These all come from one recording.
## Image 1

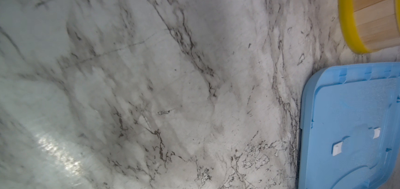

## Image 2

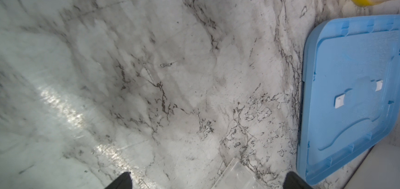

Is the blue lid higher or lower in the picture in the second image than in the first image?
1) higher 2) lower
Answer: 1
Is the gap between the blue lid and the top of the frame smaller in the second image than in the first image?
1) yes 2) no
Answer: 1
